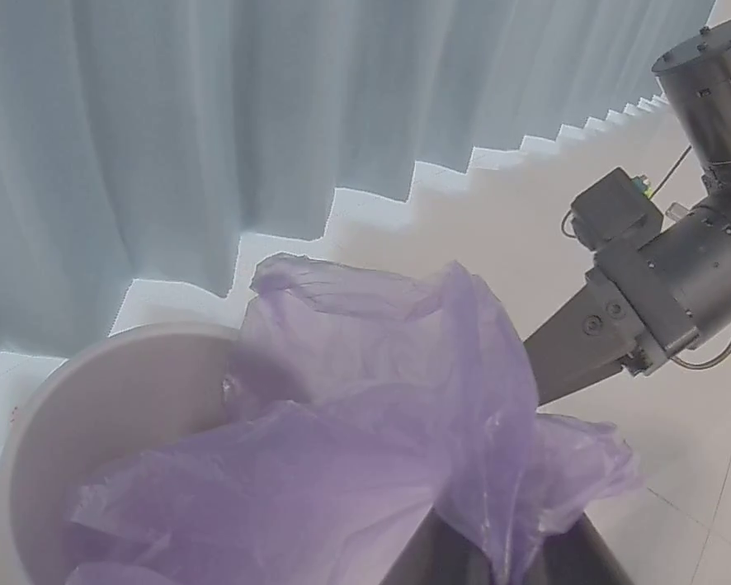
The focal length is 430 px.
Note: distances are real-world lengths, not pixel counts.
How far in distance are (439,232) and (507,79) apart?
39.1 cm

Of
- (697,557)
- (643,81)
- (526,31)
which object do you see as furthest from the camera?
(643,81)

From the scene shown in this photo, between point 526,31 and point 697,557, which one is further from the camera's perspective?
point 526,31

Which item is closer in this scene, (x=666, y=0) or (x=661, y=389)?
(x=661, y=389)

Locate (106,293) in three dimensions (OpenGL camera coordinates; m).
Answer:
(-0.347, -0.008, -0.557)

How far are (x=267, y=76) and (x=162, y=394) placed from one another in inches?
15.19

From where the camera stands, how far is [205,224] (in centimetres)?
53.2

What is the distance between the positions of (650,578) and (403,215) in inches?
27.81

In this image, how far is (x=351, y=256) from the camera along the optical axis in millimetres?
742

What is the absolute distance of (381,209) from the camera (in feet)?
2.71

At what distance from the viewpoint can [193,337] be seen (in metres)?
0.32

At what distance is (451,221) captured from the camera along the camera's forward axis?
2.691ft

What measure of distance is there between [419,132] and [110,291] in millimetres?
528

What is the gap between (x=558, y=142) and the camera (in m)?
1.13

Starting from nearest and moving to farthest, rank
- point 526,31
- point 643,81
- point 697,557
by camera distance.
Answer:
1. point 697,557
2. point 526,31
3. point 643,81

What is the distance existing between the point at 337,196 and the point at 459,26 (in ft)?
1.30

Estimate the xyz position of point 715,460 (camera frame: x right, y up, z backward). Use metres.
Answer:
(0.494, -0.275, -0.479)

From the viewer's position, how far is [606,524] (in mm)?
437

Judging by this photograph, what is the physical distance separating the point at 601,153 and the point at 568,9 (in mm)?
505

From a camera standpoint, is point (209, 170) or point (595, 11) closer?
point (209, 170)

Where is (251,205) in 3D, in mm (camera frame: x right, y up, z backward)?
(-178, 128, -661)

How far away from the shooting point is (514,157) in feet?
3.38

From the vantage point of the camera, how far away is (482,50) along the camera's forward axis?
698 mm
